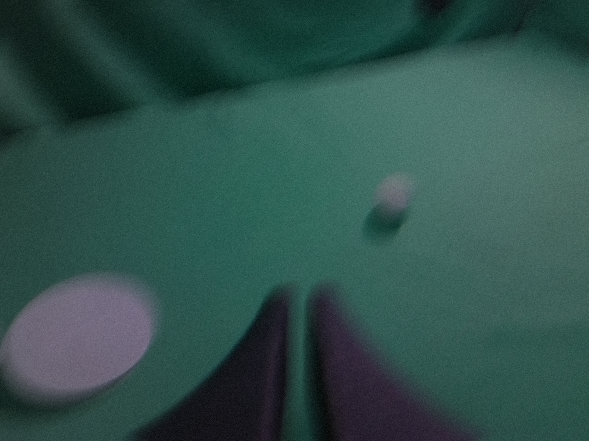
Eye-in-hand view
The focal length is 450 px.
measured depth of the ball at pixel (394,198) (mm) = 478
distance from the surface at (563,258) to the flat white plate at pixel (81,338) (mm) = 454
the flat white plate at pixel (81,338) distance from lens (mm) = 384
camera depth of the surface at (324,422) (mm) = 82
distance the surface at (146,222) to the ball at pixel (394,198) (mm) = 276
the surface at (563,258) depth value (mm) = 451
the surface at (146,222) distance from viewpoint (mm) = 510
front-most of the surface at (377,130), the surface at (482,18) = surface at (377,130)
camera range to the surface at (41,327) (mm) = 388
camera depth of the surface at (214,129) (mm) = 669
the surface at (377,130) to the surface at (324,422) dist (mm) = 601
